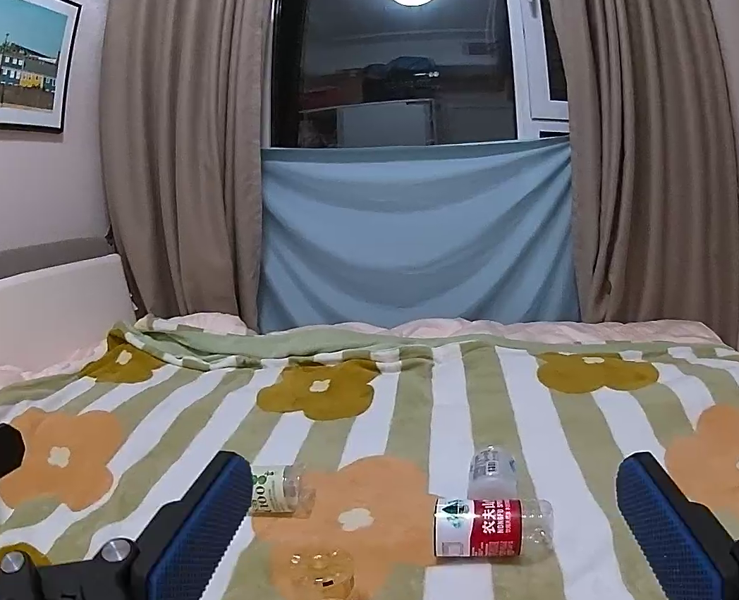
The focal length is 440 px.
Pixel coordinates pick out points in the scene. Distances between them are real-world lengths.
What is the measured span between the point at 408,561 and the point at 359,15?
5.346 ft

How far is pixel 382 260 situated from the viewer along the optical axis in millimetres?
1403

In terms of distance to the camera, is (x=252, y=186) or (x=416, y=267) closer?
(x=252, y=186)

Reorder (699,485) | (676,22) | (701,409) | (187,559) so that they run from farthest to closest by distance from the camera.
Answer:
(676,22) > (701,409) > (699,485) > (187,559)

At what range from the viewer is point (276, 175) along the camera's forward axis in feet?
4.58

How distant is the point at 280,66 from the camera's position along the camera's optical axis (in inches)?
55.37

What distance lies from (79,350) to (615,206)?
1.57 metres

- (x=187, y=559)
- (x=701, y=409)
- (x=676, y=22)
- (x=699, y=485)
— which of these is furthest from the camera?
(x=676, y=22)

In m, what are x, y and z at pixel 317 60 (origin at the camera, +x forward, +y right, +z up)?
(1.411, -0.215, 0.876)

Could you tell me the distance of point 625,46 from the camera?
0.94m

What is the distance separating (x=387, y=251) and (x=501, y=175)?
44.2cm

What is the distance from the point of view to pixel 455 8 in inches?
50.07

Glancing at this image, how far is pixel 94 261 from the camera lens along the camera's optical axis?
1.17 m

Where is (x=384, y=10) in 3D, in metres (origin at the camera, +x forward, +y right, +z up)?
(1.326, 0.015, 1.057)

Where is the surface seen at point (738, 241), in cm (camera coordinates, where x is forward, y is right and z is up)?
(95.5, 110.2, 20.8)

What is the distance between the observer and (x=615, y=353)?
82.1 centimetres

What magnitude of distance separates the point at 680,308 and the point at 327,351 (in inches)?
43.22

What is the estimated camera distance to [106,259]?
4.009 ft

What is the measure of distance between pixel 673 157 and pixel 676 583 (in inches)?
55.06

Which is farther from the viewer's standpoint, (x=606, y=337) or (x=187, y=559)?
(x=606, y=337)

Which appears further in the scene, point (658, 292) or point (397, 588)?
point (658, 292)

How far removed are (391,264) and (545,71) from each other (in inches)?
32.88

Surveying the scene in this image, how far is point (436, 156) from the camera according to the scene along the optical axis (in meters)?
1.33
